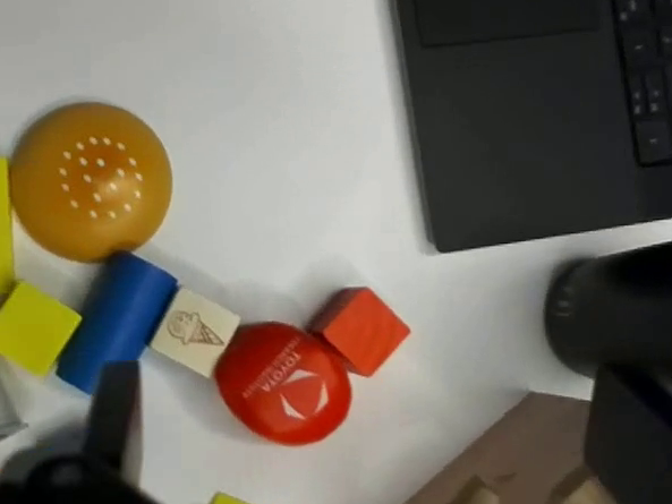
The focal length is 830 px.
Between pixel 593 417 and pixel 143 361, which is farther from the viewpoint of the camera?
pixel 143 361

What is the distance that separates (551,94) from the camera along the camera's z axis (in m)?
0.45

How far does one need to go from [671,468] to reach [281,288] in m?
0.27

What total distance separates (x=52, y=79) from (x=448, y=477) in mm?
261

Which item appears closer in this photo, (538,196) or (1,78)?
(1,78)

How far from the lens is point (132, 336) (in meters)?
0.35

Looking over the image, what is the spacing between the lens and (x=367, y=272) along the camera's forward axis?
1.353ft

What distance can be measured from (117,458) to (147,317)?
239mm

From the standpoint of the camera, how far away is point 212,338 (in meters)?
0.36

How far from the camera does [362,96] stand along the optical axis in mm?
415

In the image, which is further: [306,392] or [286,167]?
[286,167]

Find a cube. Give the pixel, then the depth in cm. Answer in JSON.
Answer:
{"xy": [194, 333], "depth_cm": 35.6}

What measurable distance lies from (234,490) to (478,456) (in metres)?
0.12

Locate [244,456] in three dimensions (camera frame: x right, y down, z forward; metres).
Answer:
(-0.043, 0.097, 0.386)

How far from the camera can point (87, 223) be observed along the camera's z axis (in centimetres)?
35.4

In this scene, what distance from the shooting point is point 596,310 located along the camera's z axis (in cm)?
40.4

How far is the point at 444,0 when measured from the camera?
429mm

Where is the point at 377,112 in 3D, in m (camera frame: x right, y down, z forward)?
(0.019, -0.067, 0.418)
